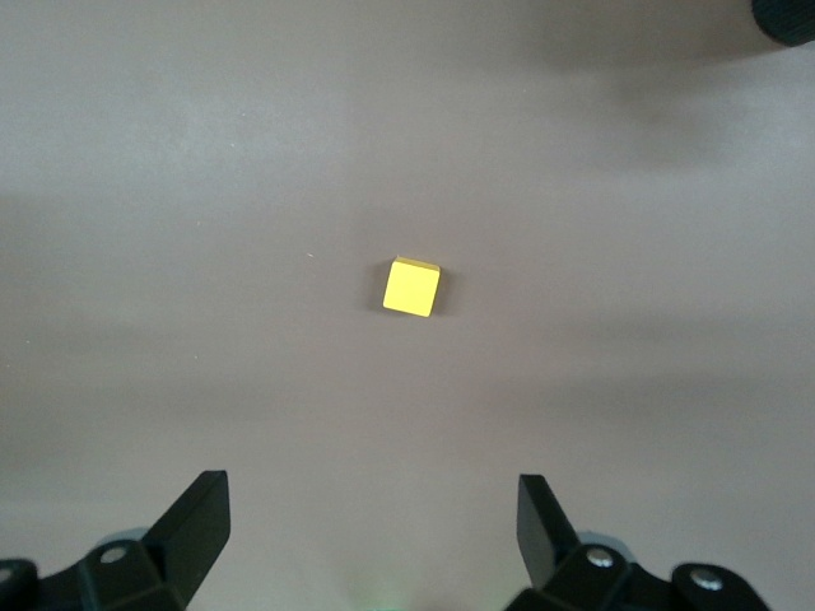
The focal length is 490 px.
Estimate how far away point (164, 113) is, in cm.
53.3
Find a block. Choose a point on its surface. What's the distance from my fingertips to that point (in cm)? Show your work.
Where the fingertips would meet: pixel (378, 486), depth ≈ 16.4 cm
Block: pixel (410, 287), depth ≈ 50.9 cm
Ahead = object depth − fingertip depth = 50.9 − 16.4 = 34.5 cm
Right of the fingertips ≈ 1.1 cm
Down from the fingertips ≈ -8.1 cm
Straight-line distance = √(ahead² + right² + down²) = √(34.5² + 1.1² + (-8.1)²) = 35.5 cm
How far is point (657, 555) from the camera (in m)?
0.612
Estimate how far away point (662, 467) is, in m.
0.587
